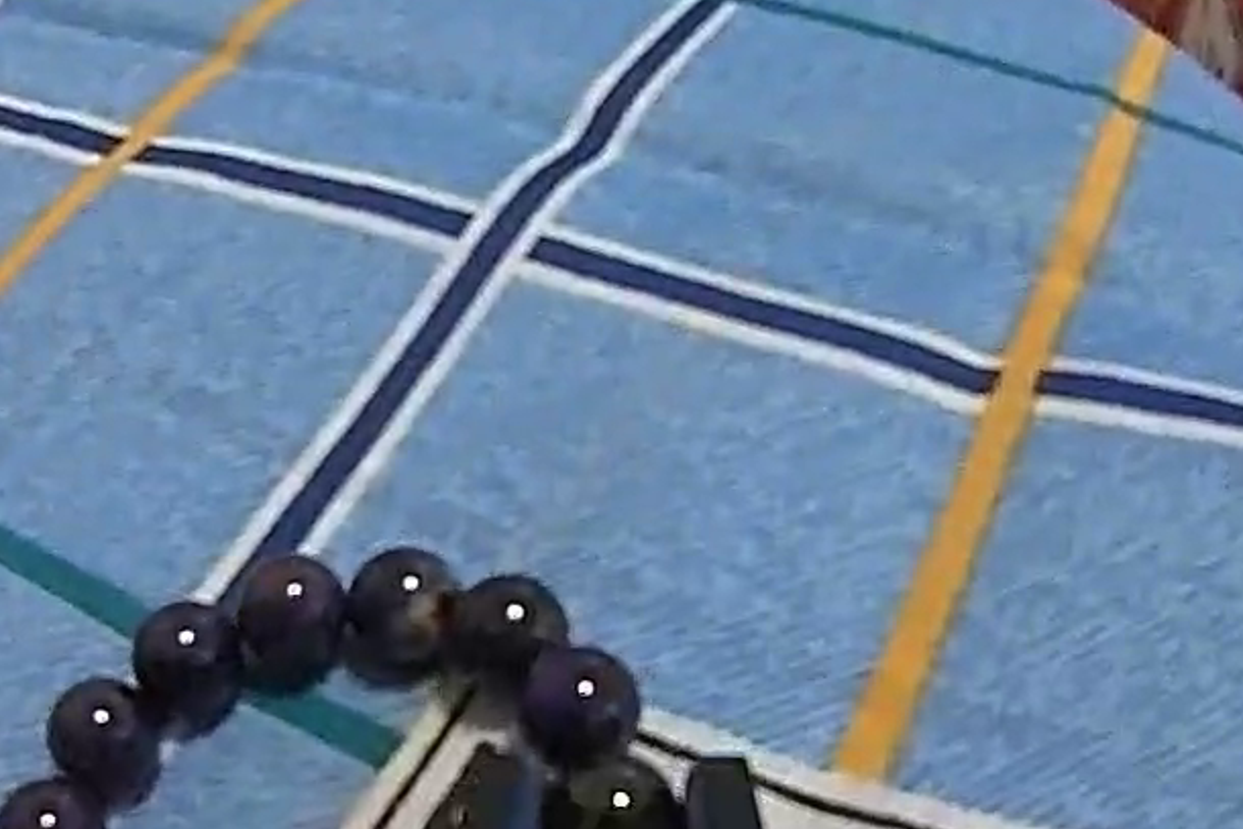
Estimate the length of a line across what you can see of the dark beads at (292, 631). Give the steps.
Actual size ≈ 1.6 cm
Opposite edges: (270, 560), (311, 688)
Size in pixels = √((311 − 270)² + (688 − 560)²) = 134 px
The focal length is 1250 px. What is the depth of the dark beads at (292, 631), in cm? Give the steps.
Depth = focal length × actual size / size in pixels = 1250 × 1.6 / 134 = 14.9 cm
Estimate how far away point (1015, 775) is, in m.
0.127
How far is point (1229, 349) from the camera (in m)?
0.159
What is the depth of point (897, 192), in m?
0.188
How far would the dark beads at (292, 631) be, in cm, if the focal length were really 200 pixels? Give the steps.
Depth = focal length × actual size / size in pixels = 200 × 1.6 / 134 = 2.4 cm
